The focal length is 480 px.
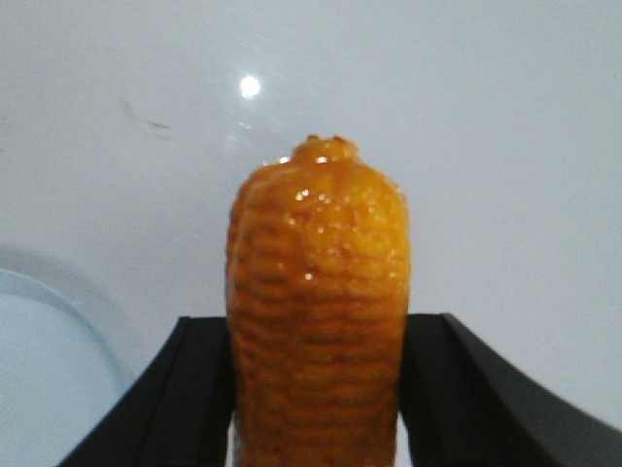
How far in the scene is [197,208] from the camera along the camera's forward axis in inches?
10.55

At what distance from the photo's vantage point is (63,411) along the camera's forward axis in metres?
0.243

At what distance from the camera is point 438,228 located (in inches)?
10.67

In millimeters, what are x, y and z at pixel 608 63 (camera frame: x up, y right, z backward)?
(97, 185, -297)

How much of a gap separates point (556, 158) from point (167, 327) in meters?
0.240

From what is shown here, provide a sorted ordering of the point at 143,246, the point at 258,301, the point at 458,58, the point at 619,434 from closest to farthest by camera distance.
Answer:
1. the point at 619,434
2. the point at 258,301
3. the point at 143,246
4. the point at 458,58

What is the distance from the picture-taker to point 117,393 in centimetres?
24.5

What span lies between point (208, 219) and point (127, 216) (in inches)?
1.73

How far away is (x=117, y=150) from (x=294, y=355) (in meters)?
0.218

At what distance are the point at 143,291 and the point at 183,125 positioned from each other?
0.316 feet

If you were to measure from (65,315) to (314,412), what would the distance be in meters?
0.202

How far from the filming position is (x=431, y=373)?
0.306 feet

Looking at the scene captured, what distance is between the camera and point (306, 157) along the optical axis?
0.339 ft

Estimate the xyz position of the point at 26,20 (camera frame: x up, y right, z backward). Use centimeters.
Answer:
(12.0, -16.8, -28.7)

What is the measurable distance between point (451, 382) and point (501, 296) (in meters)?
0.191

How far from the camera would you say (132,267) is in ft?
0.852

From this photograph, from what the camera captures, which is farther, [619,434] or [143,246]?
[143,246]

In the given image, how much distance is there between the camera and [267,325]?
0.096 meters

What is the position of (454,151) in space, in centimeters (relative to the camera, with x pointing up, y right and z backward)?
(4.2, 8.6, -28.1)

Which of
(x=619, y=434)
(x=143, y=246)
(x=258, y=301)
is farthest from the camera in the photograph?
(x=143, y=246)

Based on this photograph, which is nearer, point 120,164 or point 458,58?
point 120,164

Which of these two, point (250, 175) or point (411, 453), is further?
point (250, 175)

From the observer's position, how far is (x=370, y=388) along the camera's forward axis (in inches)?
3.84
